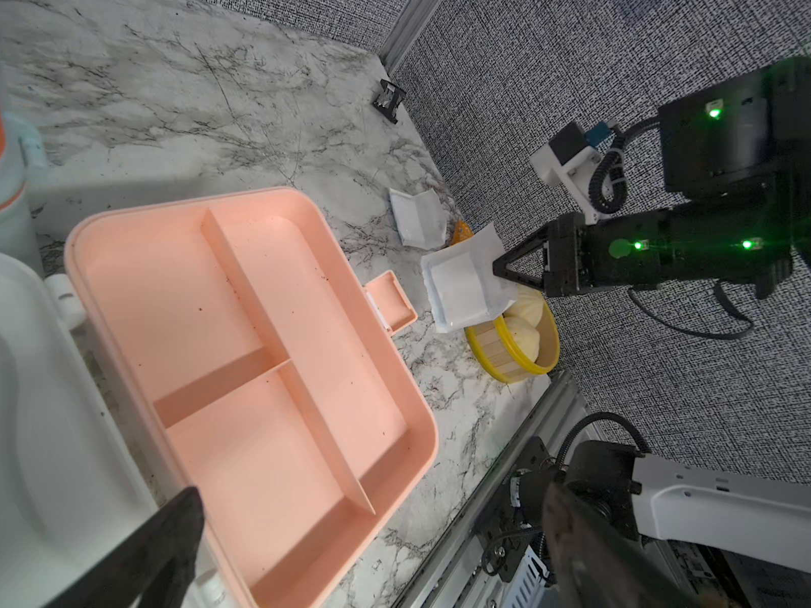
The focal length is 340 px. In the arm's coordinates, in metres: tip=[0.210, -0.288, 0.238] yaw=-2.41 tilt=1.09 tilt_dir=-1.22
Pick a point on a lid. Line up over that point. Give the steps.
Lid: at (8, 490)
Where the gripper would land: (236, 504)
Error right in the image ≈ -0.092 m
Error up in the image ≈ 0.005 m
Image right, in the arm's axes = (cos(yaw), sin(yaw)) = (cos(-2.41), sin(-2.41)) = (-0.744, -0.668)
Image up, in the arm's axes = (-sin(yaw), cos(yaw)) = (0.668, -0.744)
Move = error right · image right + error up · image up = -0.092 · (-0.744, -0.668) + 0.005 · (0.668, -0.744) = (0.072, 0.058) m
Goal = tip + move = (0.210, -0.288) + (0.072, 0.058) = (0.282, -0.230) m
Length of the move = √(0.072² + 0.058²) = 0.092 m
Lined up before moving (within 0.02 m)? 0.092 ≥ 0.02, so no
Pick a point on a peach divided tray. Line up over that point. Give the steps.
Peach divided tray: at (275, 408)
Where the gripper would land: (236, 504)
Error right in the image ≈ 0.014 m
Error up in the image ≈ 0.048 m
Image right, in the arm's axes = (cos(yaw), sin(yaw)) = (cos(-2.41), sin(-2.41)) = (-0.744, -0.668)
Image up, in the arm's axes = (-sin(yaw), cos(yaw)) = (0.668, -0.744)
Move = error right · image right + error up · image up = 0.014 · (-0.744, -0.668) + 0.048 · (0.668, -0.744) = (0.022, -0.045) m
Goal = tip + move = (0.210, -0.288) + (0.022, -0.045) = (0.232, -0.333) m
Length of the move = √(0.022² + (-0.045)²) = 0.050 m
Lined up before moving (within 0.02 m)? 0.050 ≥ 0.02, so no
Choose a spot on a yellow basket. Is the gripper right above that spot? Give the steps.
Yellow basket: at (495, 349)
Where the gripper would land: (236, 504)
Error right in the image ≈ 0.360 m
Error up in the image ≈ 0.187 m
Image right, in the arm's axes = (cos(yaw), sin(yaw)) = (cos(-2.41), sin(-2.41)) = (-0.744, -0.668)
Image up, in the arm's axes = (-sin(yaw), cos(yaw)) = (0.668, -0.744)
Move = error right · image right + error up · image up = 0.360 · (-0.744, -0.668) + 0.187 · (0.668, -0.744) = (-0.143, -0.380) m
Goal = tip + move = (0.210, -0.288) + (-0.143, -0.380) = (0.067, -0.668) m
Length of the move = √((-0.143)² + (-0.380)²) = 0.406 m
Lined up (within 0.02 m)? 0.406 ≥ 0.02, so no
